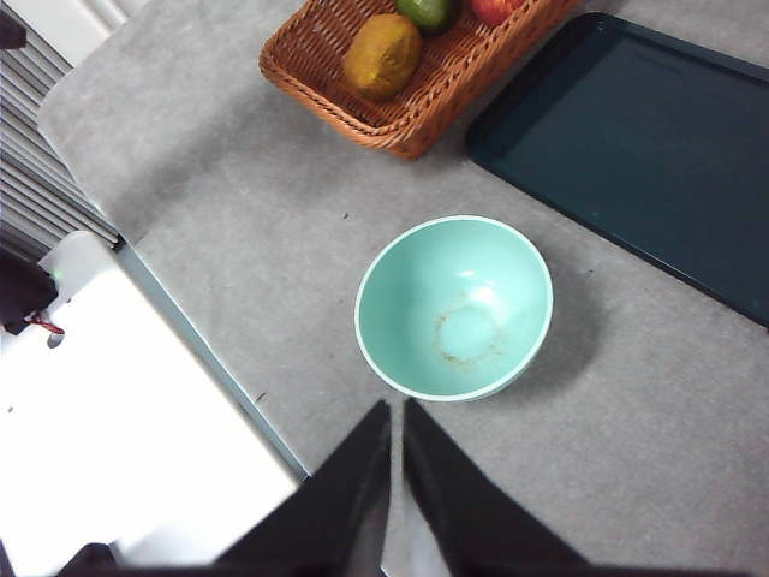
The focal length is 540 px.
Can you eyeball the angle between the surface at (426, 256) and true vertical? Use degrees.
16
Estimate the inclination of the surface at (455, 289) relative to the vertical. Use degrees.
62
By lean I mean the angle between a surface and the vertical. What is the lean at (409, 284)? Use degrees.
24
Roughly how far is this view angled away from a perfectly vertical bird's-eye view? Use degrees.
33
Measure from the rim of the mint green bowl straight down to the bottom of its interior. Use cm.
5.5
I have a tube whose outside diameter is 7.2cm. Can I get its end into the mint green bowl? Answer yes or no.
yes
